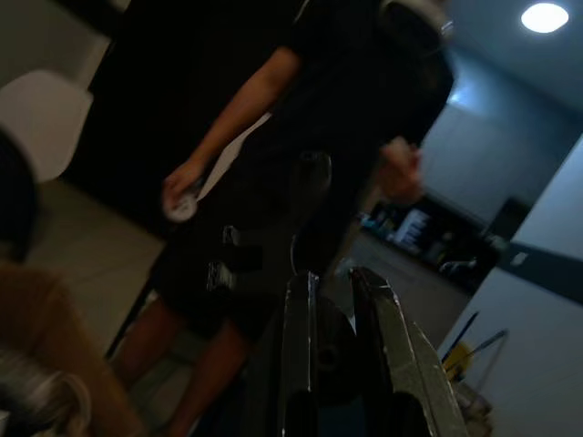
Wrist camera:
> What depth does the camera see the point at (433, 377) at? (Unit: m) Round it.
0.07
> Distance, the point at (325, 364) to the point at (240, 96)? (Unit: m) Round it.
0.88
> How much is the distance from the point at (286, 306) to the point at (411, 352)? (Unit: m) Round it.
0.03
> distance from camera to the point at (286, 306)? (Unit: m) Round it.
0.09
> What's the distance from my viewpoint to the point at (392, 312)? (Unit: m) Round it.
0.08
